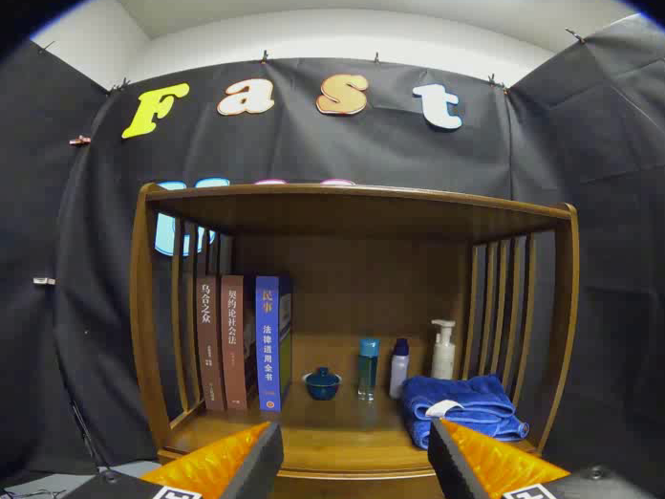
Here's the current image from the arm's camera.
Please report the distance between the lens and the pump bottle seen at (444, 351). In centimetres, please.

55.1 cm

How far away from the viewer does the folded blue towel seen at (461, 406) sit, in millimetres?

362 mm

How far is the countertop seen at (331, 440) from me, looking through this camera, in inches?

14.9 in

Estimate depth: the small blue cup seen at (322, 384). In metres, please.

0.527 m

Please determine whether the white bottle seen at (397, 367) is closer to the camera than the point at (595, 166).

Yes

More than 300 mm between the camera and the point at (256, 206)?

Yes

